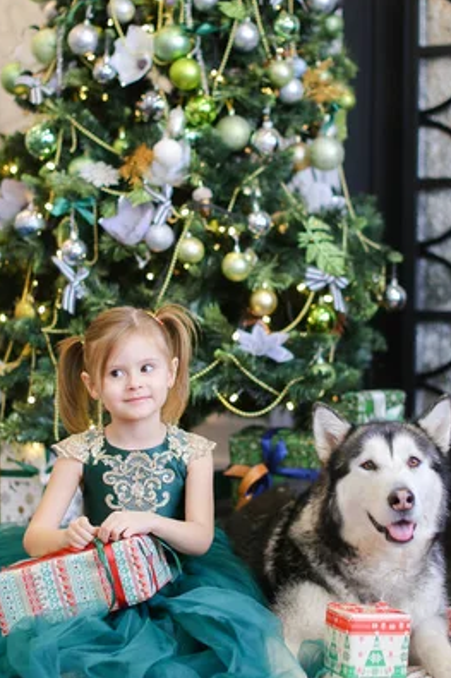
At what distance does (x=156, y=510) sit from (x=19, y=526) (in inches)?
21.3

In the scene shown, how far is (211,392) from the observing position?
11.4ft

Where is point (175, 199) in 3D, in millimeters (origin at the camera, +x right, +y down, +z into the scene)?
(-150, -418, 3694)

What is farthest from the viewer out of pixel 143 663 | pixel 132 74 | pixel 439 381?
pixel 439 381

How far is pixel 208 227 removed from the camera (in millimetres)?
3514

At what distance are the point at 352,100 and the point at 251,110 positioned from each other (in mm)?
374

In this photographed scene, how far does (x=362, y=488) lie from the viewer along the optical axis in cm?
235

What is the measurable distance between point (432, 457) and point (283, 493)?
29.6 inches

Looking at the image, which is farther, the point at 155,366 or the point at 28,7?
the point at 28,7

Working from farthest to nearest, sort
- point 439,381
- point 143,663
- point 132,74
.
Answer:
1. point 439,381
2. point 132,74
3. point 143,663

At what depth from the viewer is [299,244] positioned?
3592 millimetres

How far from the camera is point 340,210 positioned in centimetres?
377

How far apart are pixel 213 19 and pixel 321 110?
450 millimetres

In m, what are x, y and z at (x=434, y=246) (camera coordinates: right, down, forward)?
(0.78, -0.35, 4.60)

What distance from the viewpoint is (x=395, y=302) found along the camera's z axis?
3.86m

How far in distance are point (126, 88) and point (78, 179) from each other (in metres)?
0.37

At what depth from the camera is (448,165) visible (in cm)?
456

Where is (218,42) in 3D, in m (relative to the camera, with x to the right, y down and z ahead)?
(-0.02, -0.88, 3.63)

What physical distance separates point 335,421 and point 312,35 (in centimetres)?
171

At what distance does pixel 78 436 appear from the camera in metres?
2.58

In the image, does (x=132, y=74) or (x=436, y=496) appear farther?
(x=132, y=74)

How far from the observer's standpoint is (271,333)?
11.7 ft

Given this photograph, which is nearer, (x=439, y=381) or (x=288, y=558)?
(x=288, y=558)
